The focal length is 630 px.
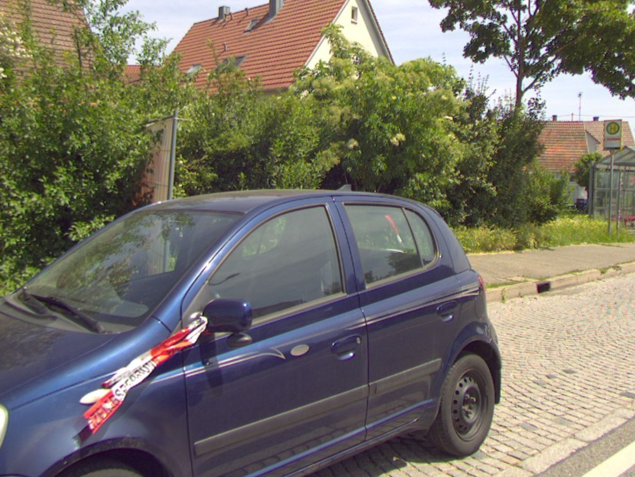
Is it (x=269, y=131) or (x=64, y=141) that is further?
(x=269, y=131)

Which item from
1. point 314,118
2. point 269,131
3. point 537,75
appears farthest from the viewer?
point 537,75

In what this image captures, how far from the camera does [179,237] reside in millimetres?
2838

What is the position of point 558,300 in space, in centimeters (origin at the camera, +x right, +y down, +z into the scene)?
(333, 80, 939)

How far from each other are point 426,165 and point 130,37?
6.56 metres

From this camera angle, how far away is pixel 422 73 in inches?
470

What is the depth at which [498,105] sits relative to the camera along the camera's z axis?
15.5 metres

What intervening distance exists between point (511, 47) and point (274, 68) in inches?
685

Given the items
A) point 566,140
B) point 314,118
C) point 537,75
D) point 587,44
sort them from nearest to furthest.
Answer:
point 314,118 < point 587,44 < point 537,75 < point 566,140

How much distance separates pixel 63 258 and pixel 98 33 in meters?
3.89

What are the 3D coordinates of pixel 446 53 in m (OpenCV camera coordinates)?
(3.00, -4.22, 14.98)

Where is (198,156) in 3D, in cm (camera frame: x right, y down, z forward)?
(-176, -116, 906)

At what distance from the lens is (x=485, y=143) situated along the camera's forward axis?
44.8 feet

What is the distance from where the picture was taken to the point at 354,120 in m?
10.8

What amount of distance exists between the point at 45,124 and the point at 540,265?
871cm

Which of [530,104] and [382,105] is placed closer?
[382,105]

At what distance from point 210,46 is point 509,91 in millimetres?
8139

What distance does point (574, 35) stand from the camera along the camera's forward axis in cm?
1504

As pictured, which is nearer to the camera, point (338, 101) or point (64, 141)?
point (64, 141)

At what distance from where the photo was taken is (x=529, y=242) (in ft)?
48.2

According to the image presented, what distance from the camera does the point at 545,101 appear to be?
15500 millimetres

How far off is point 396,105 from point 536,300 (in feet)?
12.0

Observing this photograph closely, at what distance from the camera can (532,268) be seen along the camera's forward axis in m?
11.5
